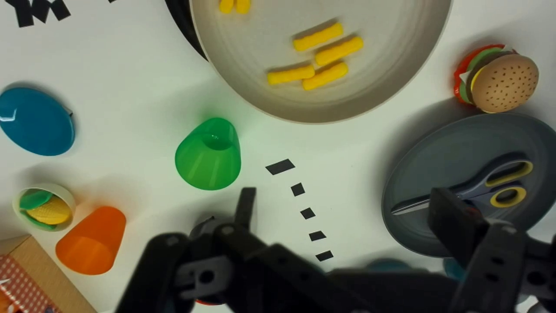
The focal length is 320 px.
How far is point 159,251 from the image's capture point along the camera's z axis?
102 mm

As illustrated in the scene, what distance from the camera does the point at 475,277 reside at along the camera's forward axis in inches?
3.30

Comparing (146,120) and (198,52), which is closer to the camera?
(198,52)

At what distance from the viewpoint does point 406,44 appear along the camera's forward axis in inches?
13.76

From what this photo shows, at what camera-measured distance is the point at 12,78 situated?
39.6cm

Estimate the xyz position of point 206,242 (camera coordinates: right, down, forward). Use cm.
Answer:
(-2.6, 3.1, 11.5)

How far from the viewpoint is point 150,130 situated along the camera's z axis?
0.435m

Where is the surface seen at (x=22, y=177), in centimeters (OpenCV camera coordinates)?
(-37.8, 2.9, 47.1)

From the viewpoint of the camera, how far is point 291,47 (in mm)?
359

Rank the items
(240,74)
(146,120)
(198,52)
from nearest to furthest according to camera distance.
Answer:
(240,74) < (198,52) < (146,120)

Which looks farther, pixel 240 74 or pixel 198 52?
pixel 198 52

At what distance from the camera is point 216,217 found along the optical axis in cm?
51.8

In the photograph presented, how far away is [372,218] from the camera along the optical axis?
524 mm

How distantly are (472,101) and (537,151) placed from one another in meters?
0.155

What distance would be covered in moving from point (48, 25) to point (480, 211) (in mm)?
627

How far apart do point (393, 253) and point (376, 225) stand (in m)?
0.077

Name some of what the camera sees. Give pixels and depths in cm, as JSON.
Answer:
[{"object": "orange cup", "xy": [91, 241], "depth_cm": 43.4}, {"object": "beige plate", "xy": [260, 52], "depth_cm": 35.9}, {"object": "green cup", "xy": [208, 161], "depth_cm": 38.5}]

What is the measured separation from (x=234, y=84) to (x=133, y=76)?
0.473 feet
